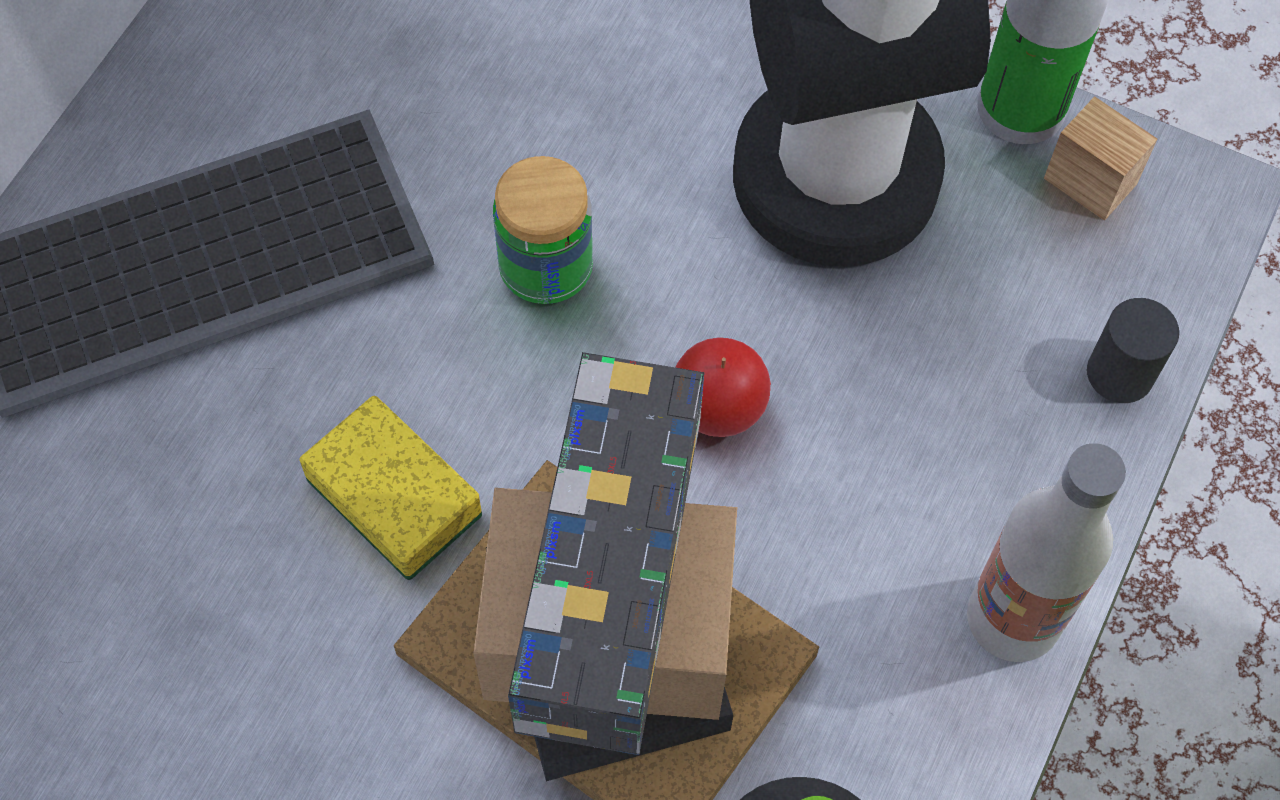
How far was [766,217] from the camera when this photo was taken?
4.274 ft

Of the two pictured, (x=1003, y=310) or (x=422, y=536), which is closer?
(x=422, y=536)

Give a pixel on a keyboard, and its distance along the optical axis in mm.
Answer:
(200, 259), 1300 mm

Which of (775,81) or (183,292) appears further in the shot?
(183,292)

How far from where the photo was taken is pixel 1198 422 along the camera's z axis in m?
2.092

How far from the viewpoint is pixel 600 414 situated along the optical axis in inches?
40.88

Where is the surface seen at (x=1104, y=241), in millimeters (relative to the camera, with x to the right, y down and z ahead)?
(321, -109, 1333)

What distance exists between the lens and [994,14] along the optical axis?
2.324 m

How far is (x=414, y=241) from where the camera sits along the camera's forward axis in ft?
4.303

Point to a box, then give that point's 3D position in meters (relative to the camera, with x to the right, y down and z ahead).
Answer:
(607,555), at (-0.017, 0.081, 1.004)

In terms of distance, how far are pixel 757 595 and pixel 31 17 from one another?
2.011 ft

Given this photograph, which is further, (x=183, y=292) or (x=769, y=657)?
(x=183, y=292)

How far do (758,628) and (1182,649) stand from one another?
936 millimetres

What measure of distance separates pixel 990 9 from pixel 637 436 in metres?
1.447

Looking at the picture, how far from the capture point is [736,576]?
1.224m

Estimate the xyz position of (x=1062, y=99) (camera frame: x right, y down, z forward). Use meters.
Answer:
(0.290, -0.206, 1.326)

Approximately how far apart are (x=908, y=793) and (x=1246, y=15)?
1.471 metres

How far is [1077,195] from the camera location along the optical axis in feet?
4.401

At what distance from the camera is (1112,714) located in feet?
6.398
